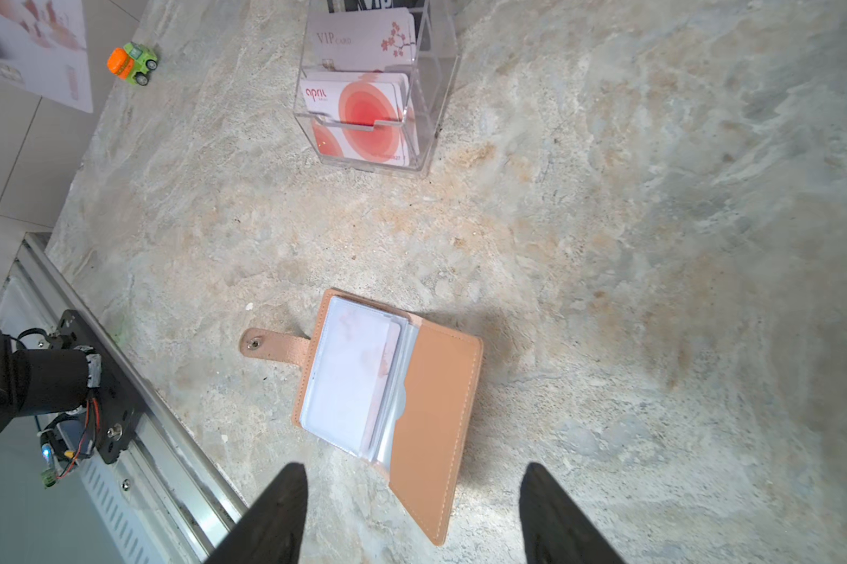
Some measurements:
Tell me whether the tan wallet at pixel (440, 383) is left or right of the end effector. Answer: Right
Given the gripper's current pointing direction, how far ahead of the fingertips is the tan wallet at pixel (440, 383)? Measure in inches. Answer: ~4 in
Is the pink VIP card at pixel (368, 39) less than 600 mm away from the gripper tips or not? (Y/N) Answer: Y
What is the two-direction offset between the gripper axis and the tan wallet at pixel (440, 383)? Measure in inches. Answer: Right 1 in and down 3 in
